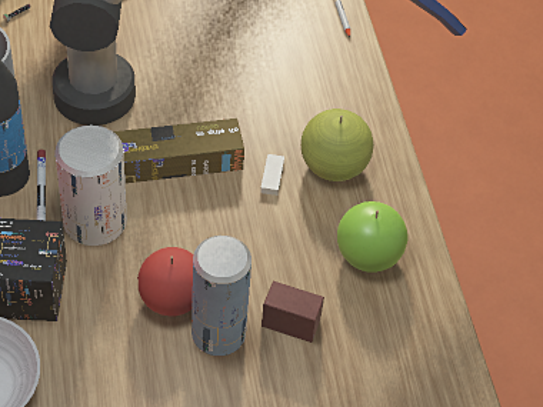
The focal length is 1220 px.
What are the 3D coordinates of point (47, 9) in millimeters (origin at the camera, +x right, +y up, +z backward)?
(-273, 236, -1472)

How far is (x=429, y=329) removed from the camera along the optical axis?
122.8 centimetres

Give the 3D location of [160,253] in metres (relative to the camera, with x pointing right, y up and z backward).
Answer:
(-0.108, -0.049, -1.193)

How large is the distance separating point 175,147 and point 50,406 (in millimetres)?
308

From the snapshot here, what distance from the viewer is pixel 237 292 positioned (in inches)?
43.68

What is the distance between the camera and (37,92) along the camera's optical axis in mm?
1389

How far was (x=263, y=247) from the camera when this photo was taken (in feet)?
4.19

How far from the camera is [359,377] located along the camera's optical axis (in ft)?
3.90

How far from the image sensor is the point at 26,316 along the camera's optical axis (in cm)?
120.1

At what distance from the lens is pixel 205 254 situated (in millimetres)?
1103

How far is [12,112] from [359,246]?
37.1 centimetres

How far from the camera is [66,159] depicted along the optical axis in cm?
117.6
